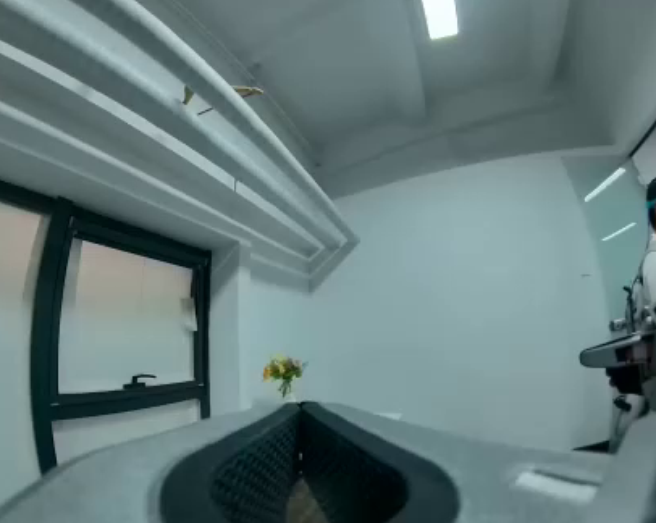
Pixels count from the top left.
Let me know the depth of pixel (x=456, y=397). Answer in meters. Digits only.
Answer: 1.56
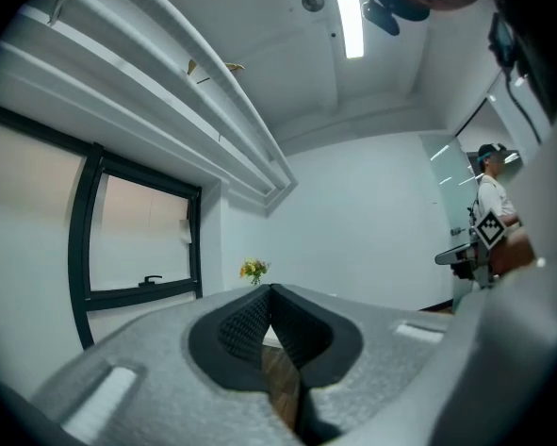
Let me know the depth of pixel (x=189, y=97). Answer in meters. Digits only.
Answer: 0.55
